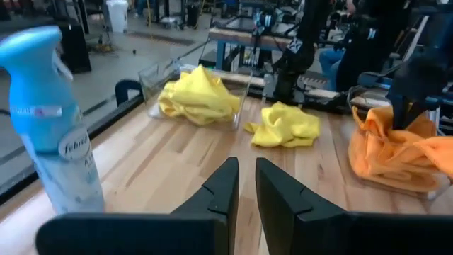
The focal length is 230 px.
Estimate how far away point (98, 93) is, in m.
2.512
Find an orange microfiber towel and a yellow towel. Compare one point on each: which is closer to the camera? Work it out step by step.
Orange microfiber towel: at (398, 158), depth ~ 40.1 cm
Yellow towel: at (288, 127), depth ~ 51.6 cm
Compare the depths: 40.1 < 51.6
Answer: orange microfiber towel
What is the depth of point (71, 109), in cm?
23.8
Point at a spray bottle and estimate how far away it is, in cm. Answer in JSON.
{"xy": [46, 117], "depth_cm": 22.0}
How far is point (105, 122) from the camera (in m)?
0.501
